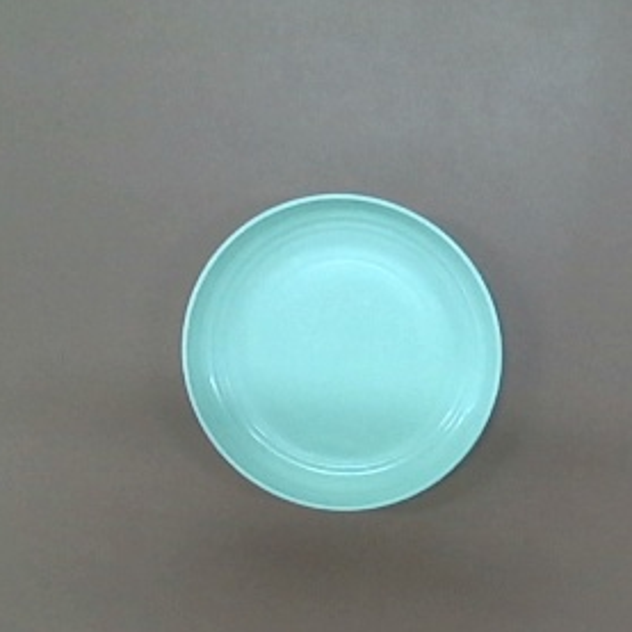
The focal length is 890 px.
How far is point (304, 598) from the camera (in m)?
0.612
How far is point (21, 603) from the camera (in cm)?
62.1
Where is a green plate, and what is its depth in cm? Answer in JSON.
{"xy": [341, 350], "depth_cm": 56.3}
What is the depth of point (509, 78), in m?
0.528
